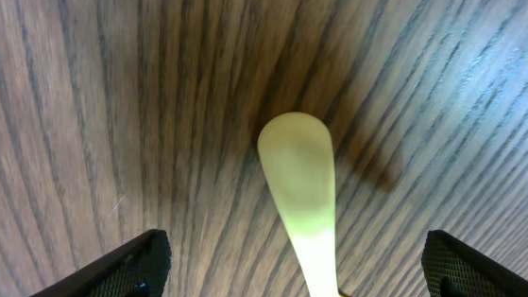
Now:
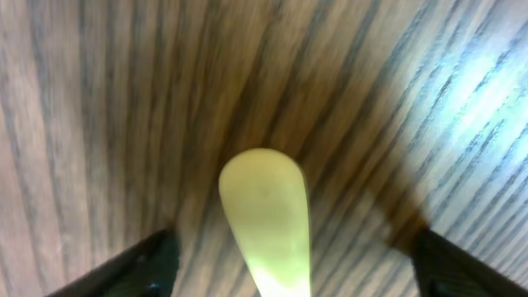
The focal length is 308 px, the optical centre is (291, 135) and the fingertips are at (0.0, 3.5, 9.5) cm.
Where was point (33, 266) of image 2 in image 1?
[93, 226]
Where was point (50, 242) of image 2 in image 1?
[108, 203]
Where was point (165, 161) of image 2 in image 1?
[209, 127]
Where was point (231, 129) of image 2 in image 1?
[267, 96]
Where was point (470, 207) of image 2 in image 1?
[476, 161]
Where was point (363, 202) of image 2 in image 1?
[380, 159]
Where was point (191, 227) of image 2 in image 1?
[230, 186]
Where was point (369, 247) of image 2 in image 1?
[386, 200]
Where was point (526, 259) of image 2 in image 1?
[526, 207]
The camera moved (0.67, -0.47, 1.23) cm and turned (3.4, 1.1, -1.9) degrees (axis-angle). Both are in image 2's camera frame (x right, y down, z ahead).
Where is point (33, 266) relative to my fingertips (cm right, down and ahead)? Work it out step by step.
In image 1: (93, 226)
Lens distortion: small
With the camera's turn undone = (93, 226) rotated by (-3.4, -1.1, 1.9) degrees = (77, 241)
Parallax in x = 77 - 33 = 44 px
Pixels from centre = 77 - 291 = -214 px
Depth = (focal length · move right - pixels from centre · move ahead) / parallax = (308 · 0.67 - (-214) · 1.23) / 44 = (206.36 - (-263.22)) / 44 = 469.58 / 44 = 10.7 cm
Right of the camera = (x - centre x) · depth / focal length = (33 - 291) · 10.7 / 308 = -9.0 cm
Down from the camera = (y - centre y) · depth / focal length = (266 - 135) · 10.7 / 308 = 4.6 cm
Offset = (right, down, depth) - fingertips = (-9.0, 4.6, 10.7) - (0.0, 3.5, 9.5) = (-9.0, 1.1, 1.2) cm
Would the fingertips close on that exact spot? no
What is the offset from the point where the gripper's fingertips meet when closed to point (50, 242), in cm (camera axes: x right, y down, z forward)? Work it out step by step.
In image 1: (108, 203)
Lens distortion: small
With the camera's turn undone = (108, 203) rotated by (-3.4, -1.1, 1.9) degrees = (95, 217)
Parallax in x = 95 - 50 = 45 px
Pixels from centre = 95 - 291 = -196 px
Depth = (focal length · move right - pixels from centre · move ahead) / parallax = (308 · 0.67 - (-196) · 1.23) / 45 = (206.36 - (-241.08)) / 45 = 447.44 / 45 = 9.9 cm
Right of the camera = (x - centre x) · depth / focal length = (50 - 291) · 9.9 / 308 = -7.7 cm
Down from the camera = (y - centre y) · depth / focal length = (242 - 135) · 9.9 / 308 = 3.4 cm
Offset = (right, down, depth) - fingertips = (-7.7, 3.4, 9.9) - (0.0, 3.5, 9.5) = (-7.7, -0.1, 0.4) cm
Would the fingertips close on that exact spot? no
